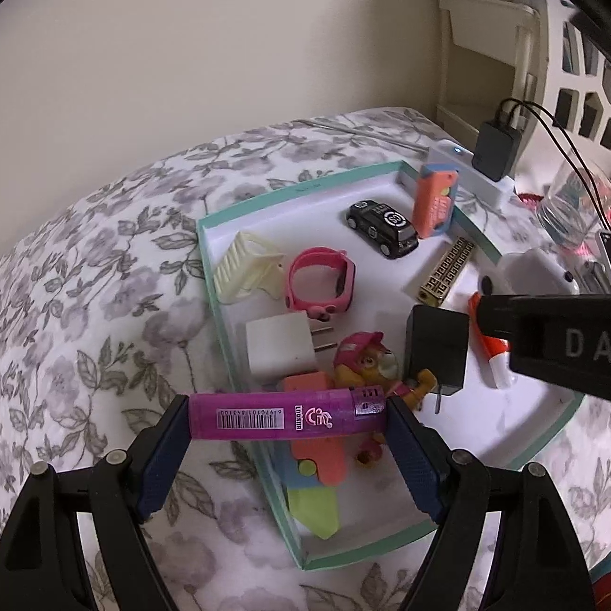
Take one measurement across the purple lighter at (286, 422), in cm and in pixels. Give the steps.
Real size: about 1.9 cm
Edges: (285, 391), (287, 440)
Apparent size = sqrt((287 - 285)^2 + (440 - 391)^2) = 49 px
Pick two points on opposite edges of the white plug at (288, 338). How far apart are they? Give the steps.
Real size: about 4.1 cm
Edges: (283, 314), (296, 374)
Apparent size = sqrt((296 - 283)^2 + (374 - 314)^2) = 61 px
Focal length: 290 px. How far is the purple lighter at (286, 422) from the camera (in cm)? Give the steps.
Distance from the camera = focal length * real size / apparent size = 290 * 1.9 / 49 = 11.2 cm
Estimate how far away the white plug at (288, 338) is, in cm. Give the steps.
Distance from the camera = focal length * real size / apparent size = 290 * 4.1 / 61 = 19.5 cm
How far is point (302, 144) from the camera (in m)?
0.36
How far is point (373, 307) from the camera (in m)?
0.21
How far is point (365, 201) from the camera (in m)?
0.25
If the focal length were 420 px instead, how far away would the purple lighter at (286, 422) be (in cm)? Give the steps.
Distance from the camera = focal length * real size / apparent size = 420 * 1.9 / 49 = 16.3 cm
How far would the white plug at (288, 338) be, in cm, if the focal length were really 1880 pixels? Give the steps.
Distance from the camera = focal length * real size / apparent size = 1880 * 4.1 / 61 = 126.4 cm
